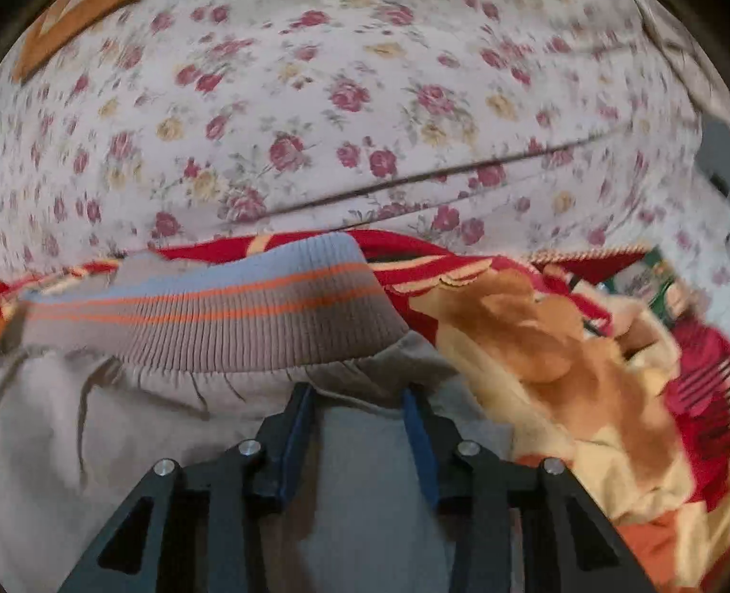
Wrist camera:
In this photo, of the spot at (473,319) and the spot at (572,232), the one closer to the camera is the spot at (473,319).
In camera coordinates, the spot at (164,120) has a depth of 16.3 centimeters.
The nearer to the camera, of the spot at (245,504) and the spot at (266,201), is the spot at (245,504).
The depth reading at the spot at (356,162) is 18.7 centimeters.
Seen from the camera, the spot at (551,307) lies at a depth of 13.4 centimeters.
